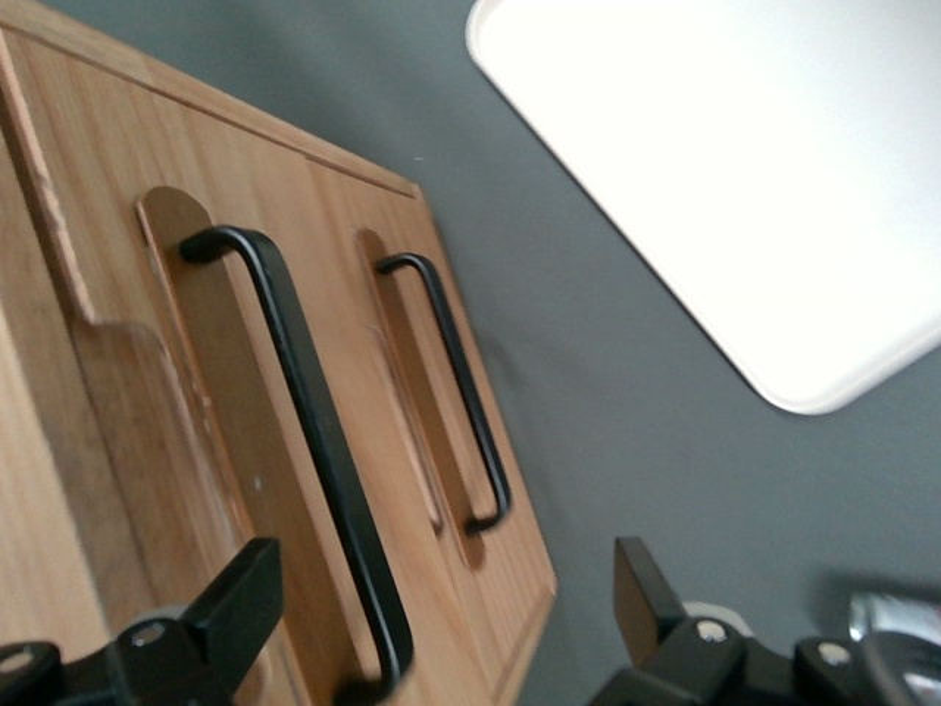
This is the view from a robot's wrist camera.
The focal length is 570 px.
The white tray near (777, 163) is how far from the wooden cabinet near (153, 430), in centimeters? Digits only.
39.7
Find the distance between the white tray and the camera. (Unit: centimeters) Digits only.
38.0
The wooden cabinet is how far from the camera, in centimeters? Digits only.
16.2
